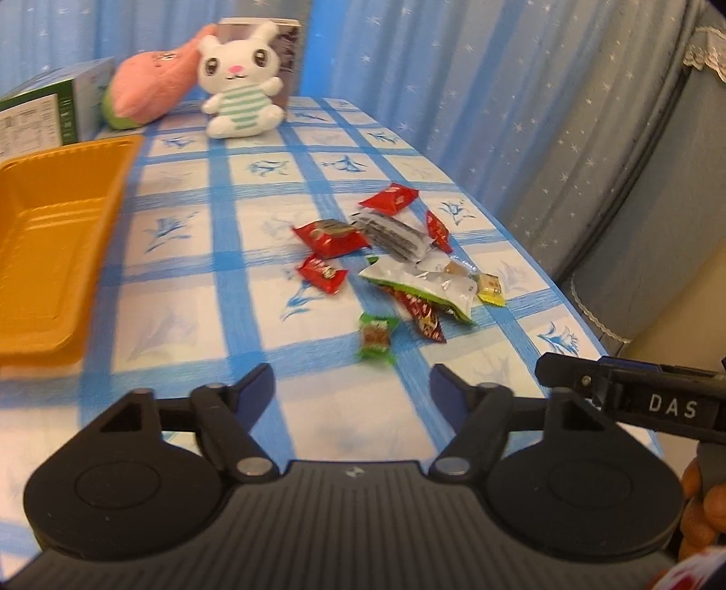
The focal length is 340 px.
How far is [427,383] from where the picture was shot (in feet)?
0.80

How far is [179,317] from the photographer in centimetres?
23.7

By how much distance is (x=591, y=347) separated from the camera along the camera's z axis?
0.31 m

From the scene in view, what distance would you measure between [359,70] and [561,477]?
85.4 centimetres

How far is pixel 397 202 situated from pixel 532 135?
2.517 feet

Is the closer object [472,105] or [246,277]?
[246,277]

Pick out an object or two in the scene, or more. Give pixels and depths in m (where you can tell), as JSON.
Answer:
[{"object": "green box", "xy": [41, 114]}, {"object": "green candy", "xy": [375, 338], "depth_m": 0.249}, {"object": "silver-green pouch", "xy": [422, 286], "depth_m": 0.285}, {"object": "empty orange tray", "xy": [50, 236]}, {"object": "pink plush", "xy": [145, 91], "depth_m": 0.390}, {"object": "white plush rabbit", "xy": [241, 91], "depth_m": 0.412}]

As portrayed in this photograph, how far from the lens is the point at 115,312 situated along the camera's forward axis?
22.4cm

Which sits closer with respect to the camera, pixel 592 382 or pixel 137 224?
pixel 592 382

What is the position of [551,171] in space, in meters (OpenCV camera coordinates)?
(0.675, -0.396, 0.977)

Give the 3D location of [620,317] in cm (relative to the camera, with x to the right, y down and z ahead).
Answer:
(94.7, 10.8, 93.1)

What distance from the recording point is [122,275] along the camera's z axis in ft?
0.81

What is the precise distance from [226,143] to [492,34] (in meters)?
0.66

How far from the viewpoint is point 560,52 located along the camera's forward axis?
653mm

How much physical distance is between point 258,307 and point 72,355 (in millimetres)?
154

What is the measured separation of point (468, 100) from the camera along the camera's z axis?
0.73 meters

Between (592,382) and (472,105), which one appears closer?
(592,382)

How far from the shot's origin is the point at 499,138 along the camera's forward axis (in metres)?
0.87
